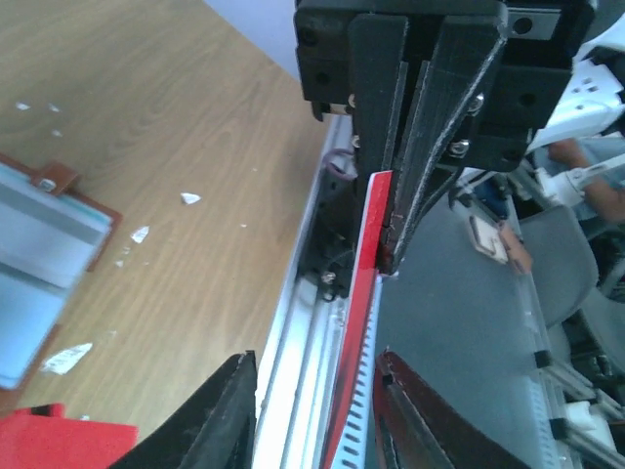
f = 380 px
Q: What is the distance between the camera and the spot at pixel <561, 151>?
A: 124.1 centimeters.
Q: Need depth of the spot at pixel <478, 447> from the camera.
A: 5.3 centimeters.
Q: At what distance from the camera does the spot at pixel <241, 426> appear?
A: 6.2 centimeters.
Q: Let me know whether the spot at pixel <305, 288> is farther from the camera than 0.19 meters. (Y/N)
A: Y.
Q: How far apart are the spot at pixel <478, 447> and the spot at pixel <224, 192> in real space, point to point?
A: 37.6 centimeters.
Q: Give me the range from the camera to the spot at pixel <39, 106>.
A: 31.6 centimeters.
